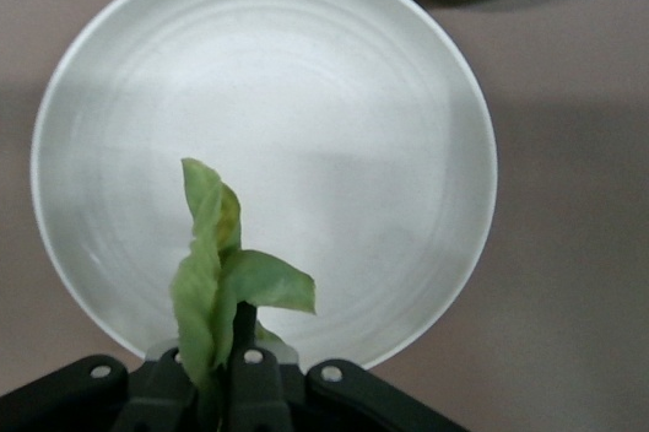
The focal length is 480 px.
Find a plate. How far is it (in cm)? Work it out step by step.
Location: (355, 102)
Endpoints: (32, 142), (497, 170)
Size in pixels = √((497 - 32)² + (170 - 142)²) = 466 px
Physical size ≈ 19.5 cm
Distance = focal length · physical size / size in pixels = 480 · 19.5 / 466 = 20.1 cm
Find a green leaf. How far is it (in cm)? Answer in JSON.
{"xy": [209, 275], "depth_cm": 12.1}
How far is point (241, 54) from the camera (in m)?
0.202
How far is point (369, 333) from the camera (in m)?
0.235
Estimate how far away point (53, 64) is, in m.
0.212
